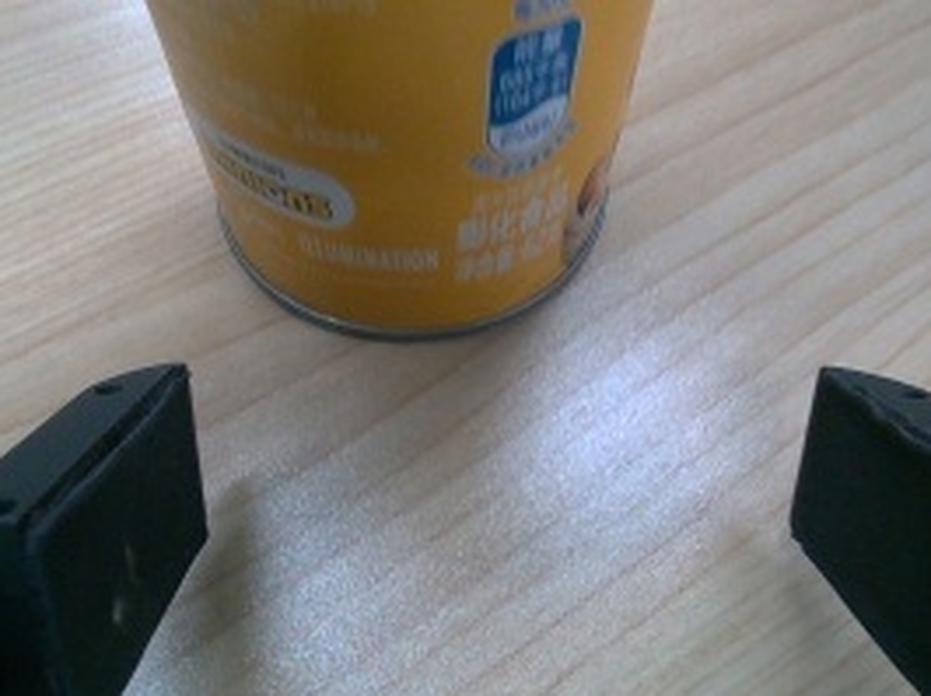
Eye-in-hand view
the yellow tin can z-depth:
0.091 metres
